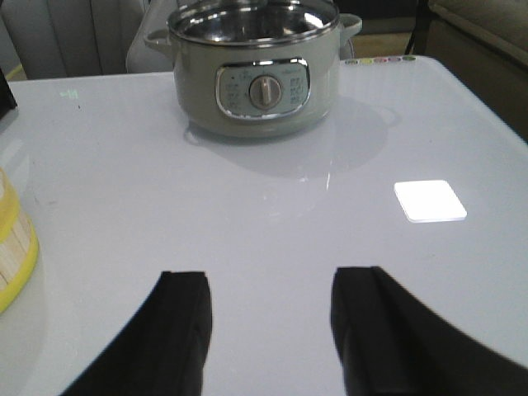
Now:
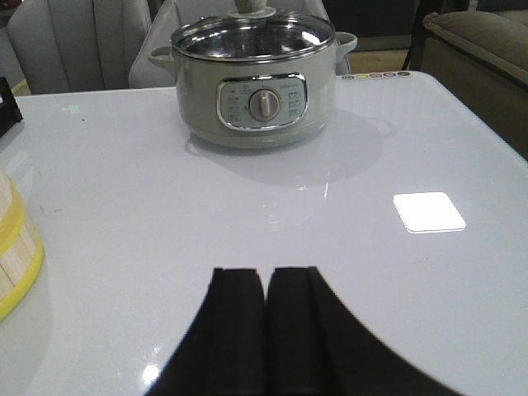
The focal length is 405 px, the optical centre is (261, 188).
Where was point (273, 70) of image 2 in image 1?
[274, 55]
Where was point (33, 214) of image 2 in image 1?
[28, 205]
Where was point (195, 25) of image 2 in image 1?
[193, 6]
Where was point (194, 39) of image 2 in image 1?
[192, 21]
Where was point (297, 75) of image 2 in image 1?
[299, 60]
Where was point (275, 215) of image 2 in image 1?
[276, 207]
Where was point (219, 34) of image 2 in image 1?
[218, 16]
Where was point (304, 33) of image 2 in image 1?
[306, 15]
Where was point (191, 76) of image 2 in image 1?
[189, 61]
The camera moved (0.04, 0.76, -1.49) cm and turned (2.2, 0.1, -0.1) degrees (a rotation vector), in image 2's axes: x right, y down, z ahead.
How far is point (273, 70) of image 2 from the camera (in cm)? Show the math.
Match in image 1: (274, 55)
Lens distortion: small
With the camera's turn undone = (274, 55) rotated by (-2.2, -0.1, 0.1) degrees = (273, 72)
Parallax in y = 72 − 70 = 2 px, too small to triangulate
Depth ≈ 51.4 cm
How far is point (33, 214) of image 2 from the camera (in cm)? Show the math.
Match in image 1: (28, 205)
Lens distortion: small
With the camera's turn undone = (28, 205) rotated by (-2.2, -0.1, 0.1) degrees = (26, 220)
Parallax in x = 26 − 33 = -7 px, too small to triangulate
Depth ≈ 50.1 cm
